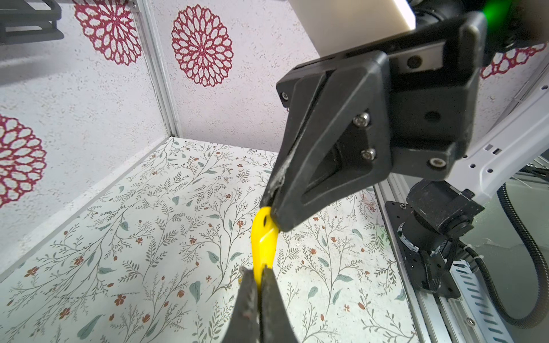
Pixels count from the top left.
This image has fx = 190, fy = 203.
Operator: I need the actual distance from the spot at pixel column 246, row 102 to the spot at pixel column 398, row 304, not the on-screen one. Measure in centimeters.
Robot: 61.6 cm
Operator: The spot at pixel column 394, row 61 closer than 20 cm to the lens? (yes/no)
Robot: yes
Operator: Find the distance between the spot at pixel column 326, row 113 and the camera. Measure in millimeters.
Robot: 92 mm
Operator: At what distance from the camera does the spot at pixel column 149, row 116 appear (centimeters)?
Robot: 68.5 cm
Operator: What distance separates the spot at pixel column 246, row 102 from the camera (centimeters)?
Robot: 66.6 cm
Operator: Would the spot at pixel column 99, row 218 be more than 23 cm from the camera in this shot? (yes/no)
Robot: yes
